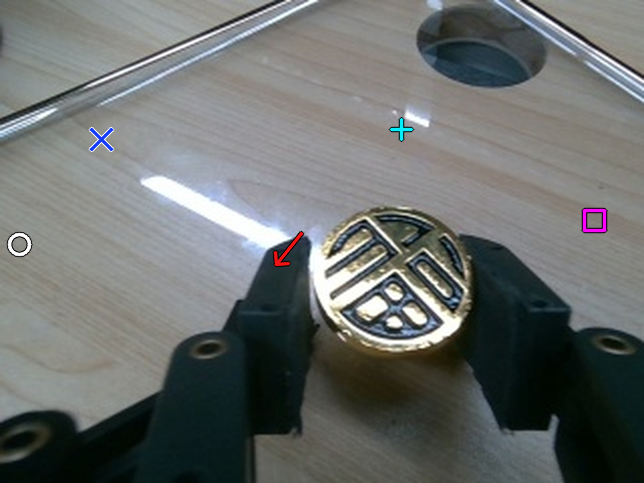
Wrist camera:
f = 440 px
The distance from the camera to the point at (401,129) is 14.7 cm.
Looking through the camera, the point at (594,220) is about 12.6 cm away.
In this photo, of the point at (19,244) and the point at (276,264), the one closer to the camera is the point at (276,264).
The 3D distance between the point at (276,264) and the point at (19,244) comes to 8.9 cm.
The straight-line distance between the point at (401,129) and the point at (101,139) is 10.1 cm.
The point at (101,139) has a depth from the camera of 15.0 cm.
